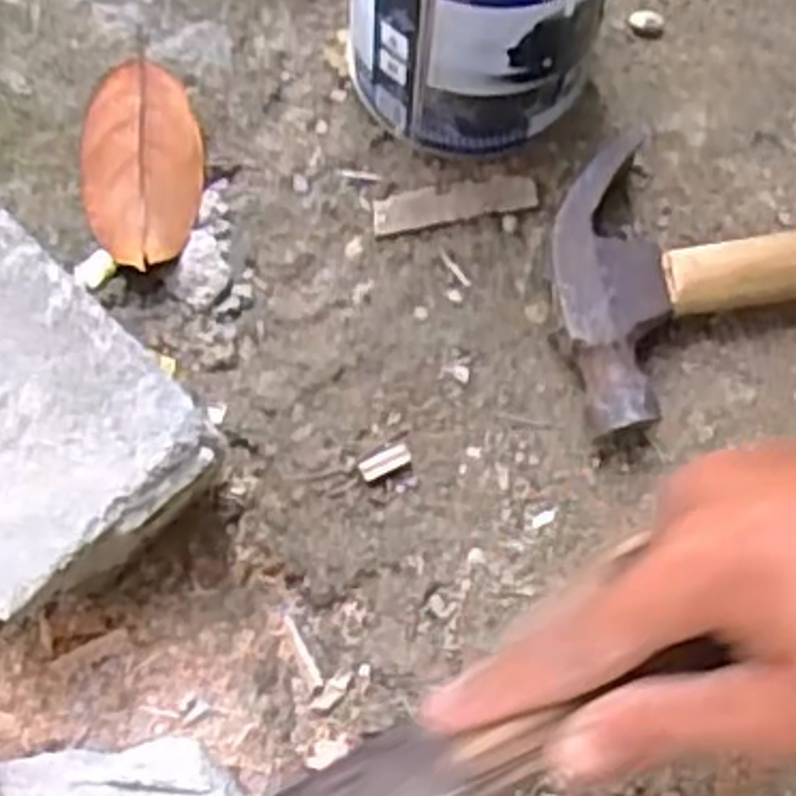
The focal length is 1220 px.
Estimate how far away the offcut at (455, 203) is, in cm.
54.5
